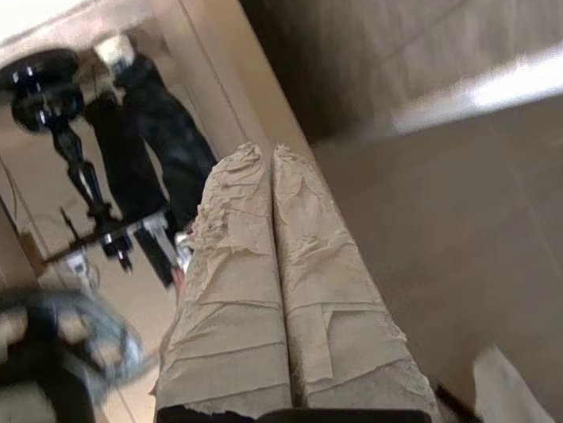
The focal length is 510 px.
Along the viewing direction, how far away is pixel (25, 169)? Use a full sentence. Measured from the camera, pixel (25, 169) is 163.1 centimetres away.
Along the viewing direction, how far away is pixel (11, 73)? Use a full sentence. Measured from the camera, pixel (11, 73) is 135.1 centimetres away.
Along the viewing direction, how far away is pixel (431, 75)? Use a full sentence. Measured from the camera, pixel (431, 75) is 44.5 centimetres away.
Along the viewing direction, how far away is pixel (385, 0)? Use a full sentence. Measured from the camera, pixel (385, 0) is 46.0 centimetres away.
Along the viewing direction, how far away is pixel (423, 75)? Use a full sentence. Measured from the camera, pixel (423, 75) is 45.8 centimetres away.
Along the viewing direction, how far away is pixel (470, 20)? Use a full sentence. Measured from the camera, pixel (470, 20) is 36.1 centimetres away.
